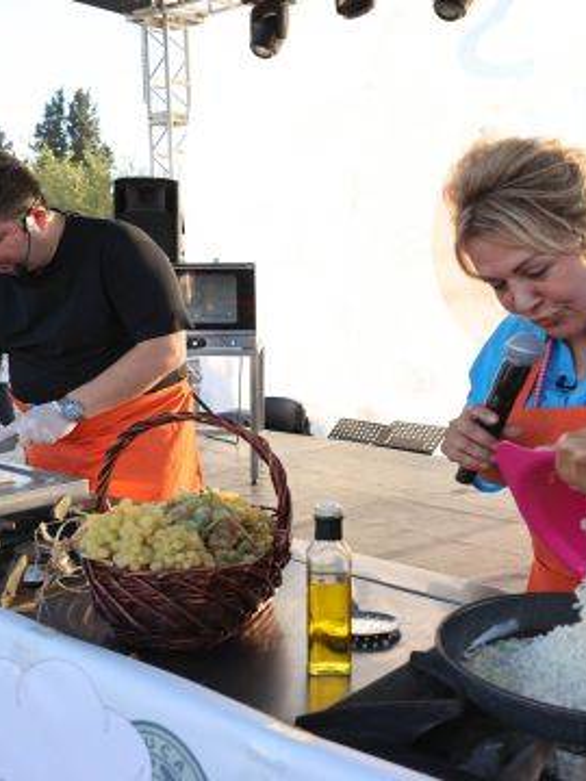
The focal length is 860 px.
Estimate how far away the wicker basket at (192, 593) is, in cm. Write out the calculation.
Edges: (186, 413), (186, 652)
Real size ≈ 30.7 cm
Apparent size = 652 − 413 = 239 px
Depth = focal length × real size / apparent size = 860 × 30.7 / 239 = 110.5 cm
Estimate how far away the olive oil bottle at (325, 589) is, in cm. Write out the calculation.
Edges: (329, 503), (331, 676)
Real size ≈ 22.1 cm
Apparent size = √((331 − 329)² + (676 − 503)²) = 173 px
Depth = focal length × real size / apparent size = 860 × 22.1 / 173 = 109.9 cm
